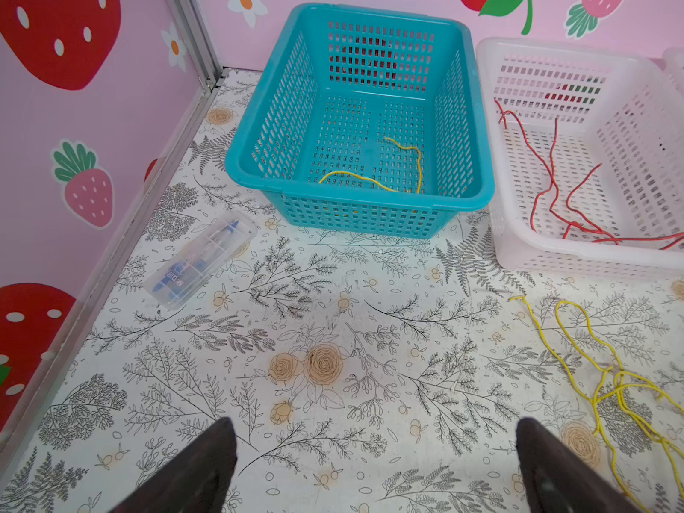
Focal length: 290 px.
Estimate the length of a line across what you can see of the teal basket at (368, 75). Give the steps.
Real size ≈ 26.2 cm
Edge pixels: (247, 108), (486, 132)
Size in pixels = √((486 − 247)² + (132 − 108)²) = 240 px
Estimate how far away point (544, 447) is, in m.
0.072
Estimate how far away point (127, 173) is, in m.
0.405
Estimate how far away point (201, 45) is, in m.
0.502
